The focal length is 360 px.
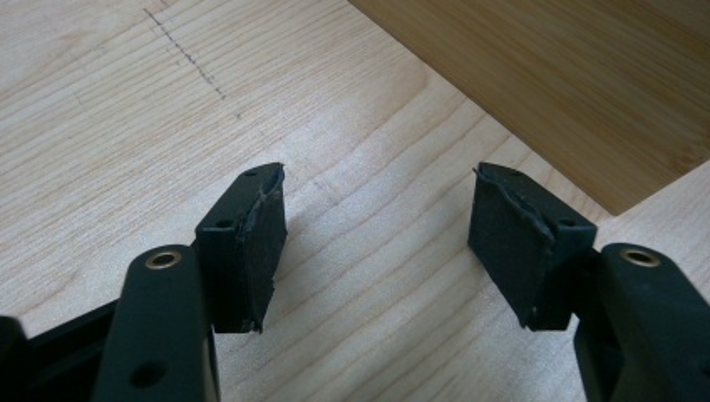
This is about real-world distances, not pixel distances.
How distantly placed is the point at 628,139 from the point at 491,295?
0.174 ft

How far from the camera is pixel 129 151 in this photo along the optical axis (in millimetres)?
117

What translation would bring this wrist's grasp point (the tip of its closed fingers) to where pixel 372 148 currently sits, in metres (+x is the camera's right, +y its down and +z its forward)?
(-0.004, -0.019, 0.007)

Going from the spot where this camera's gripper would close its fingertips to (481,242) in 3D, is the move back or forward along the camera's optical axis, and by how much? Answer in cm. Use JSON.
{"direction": "back", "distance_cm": 1.8}

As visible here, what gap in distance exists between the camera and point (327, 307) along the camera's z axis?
0.096 m

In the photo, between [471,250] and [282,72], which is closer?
[471,250]

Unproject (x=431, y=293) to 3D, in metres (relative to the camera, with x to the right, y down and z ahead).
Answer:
(0.020, 0.025, 0.098)

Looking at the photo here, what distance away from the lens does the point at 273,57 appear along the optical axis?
0.137m

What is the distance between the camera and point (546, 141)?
113mm

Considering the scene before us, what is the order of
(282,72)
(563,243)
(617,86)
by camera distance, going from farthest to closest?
1. (282,72)
2. (617,86)
3. (563,243)

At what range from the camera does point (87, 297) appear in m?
0.096

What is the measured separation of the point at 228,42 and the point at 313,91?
0.043 metres

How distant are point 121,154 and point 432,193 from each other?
100mm

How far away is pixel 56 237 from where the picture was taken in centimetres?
10.4

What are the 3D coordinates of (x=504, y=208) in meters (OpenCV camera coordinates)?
(0.033, 0.002, 0.080)

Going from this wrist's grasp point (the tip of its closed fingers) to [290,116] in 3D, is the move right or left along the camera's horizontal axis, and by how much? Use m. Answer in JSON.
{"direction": "left", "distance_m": 0.032}

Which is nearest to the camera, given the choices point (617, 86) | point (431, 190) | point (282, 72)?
point (617, 86)

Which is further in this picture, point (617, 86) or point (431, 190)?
point (431, 190)

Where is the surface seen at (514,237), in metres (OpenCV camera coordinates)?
(0.034, 0.008, 0.077)

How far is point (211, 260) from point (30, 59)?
0.439ft

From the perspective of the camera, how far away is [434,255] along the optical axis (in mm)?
103

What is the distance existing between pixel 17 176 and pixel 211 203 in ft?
0.207

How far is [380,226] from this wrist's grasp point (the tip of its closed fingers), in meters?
0.008

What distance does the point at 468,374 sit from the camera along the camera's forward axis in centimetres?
8.9

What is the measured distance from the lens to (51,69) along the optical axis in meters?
0.133

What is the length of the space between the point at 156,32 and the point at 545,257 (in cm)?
15.7

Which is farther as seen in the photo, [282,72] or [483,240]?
[282,72]
